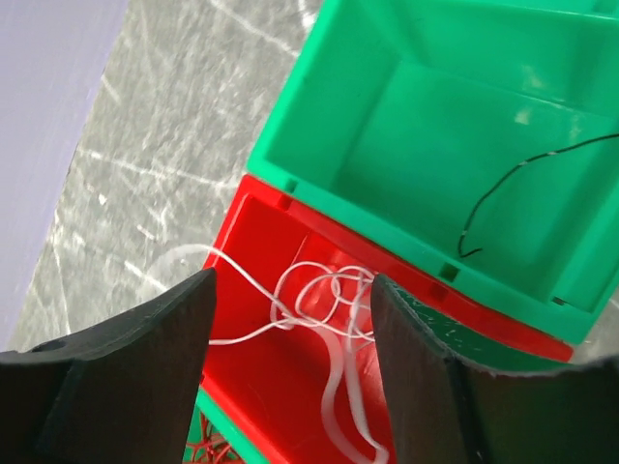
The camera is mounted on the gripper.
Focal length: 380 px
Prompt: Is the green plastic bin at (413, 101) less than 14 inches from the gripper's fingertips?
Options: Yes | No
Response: Yes

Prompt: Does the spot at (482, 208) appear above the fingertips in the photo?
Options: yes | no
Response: yes

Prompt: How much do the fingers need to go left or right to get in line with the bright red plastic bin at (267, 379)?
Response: Left: 1.8 centimeters

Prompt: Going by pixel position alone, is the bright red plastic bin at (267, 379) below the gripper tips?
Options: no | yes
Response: yes

